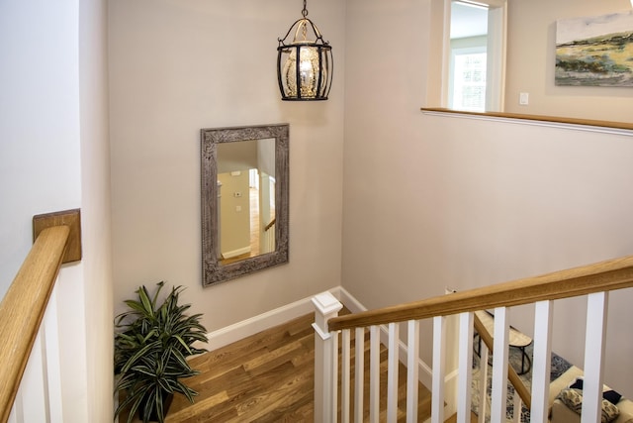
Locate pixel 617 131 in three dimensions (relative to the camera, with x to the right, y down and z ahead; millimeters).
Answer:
(1380, -367, 1927)

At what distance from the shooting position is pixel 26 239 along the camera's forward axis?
1062mm

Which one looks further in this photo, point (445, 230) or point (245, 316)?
point (245, 316)

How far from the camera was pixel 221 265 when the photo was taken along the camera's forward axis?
136 inches

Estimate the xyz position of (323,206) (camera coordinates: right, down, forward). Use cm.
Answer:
(7, -5, 402)

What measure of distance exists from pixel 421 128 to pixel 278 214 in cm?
143

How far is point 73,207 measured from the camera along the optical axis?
1.10 meters

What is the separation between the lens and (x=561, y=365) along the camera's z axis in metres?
4.61

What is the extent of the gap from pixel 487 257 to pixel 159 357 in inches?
86.3

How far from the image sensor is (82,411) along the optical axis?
1174mm

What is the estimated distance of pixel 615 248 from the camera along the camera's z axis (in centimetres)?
201

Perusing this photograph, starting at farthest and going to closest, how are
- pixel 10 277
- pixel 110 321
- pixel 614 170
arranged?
pixel 110 321 > pixel 614 170 > pixel 10 277

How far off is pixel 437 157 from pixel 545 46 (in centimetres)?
170

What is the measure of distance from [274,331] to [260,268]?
2.06 ft

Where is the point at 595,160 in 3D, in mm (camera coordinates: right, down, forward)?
(1348, -243, 2029)

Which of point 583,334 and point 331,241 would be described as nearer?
point 583,334

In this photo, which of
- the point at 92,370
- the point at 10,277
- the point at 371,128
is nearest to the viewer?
the point at 10,277

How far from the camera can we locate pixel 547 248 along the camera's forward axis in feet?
7.57

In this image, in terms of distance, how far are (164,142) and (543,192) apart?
8.06 ft

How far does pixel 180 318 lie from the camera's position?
10.3 feet

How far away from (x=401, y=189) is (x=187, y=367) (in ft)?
6.60

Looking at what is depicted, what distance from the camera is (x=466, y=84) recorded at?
24.3ft

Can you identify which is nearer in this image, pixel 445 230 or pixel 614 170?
pixel 614 170
